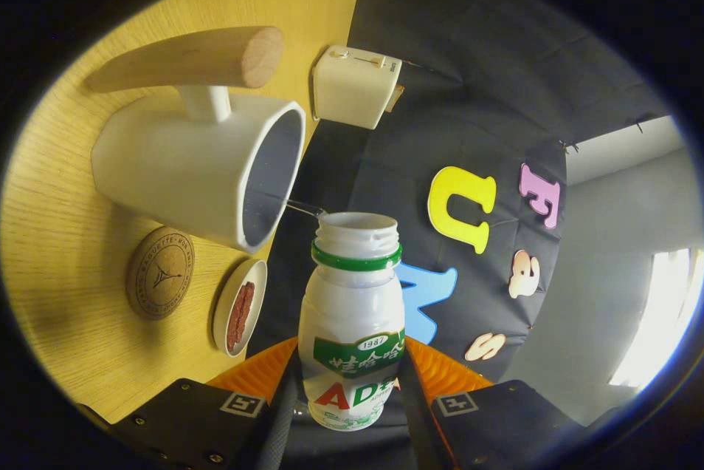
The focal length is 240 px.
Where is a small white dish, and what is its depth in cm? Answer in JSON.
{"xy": [250, 270], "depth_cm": 33.0}
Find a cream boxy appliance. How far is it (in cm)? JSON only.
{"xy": [356, 74], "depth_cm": 33.4}
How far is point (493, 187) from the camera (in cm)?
87.8
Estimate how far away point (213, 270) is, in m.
0.27
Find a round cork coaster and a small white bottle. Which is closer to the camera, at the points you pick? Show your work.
Round cork coaster: pixel (161, 259), depth ≈ 14.3 cm
Small white bottle: pixel (352, 303), depth ≈ 9.6 cm
Comparison: 9.6 < 14.3
Answer: small white bottle
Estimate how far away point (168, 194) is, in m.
0.07
